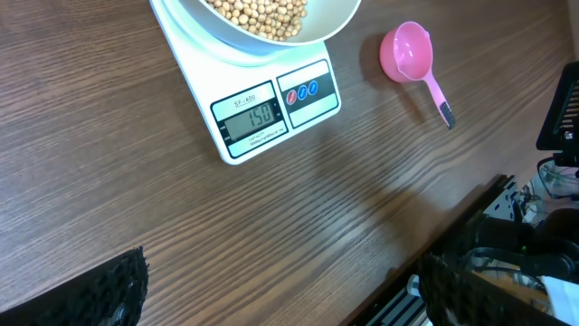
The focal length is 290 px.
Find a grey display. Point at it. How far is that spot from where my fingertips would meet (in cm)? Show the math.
Where the fingertips would meet: pixel (287, 268), depth ≈ 9.5 cm
Grey display: pixel (256, 118), depth ≈ 28.0 cm
Ahead = object depth - fingertip depth = 28.0 - 9.5 = 18.5 cm
Right of the fingertips ≈ -3.1 cm
Down from the fingertips ≈ -7.7 cm
Total distance = √(ahead² + right² + down²) = √(18.5² + (-3.1)² + (-7.7)²) = 20.3 cm
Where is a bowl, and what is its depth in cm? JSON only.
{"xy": [330, 13], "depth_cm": 24.7}
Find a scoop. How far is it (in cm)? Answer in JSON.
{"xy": [407, 45], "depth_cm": 38.8}
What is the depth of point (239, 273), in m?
0.296
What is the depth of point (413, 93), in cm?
41.7
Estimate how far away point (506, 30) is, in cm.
53.7
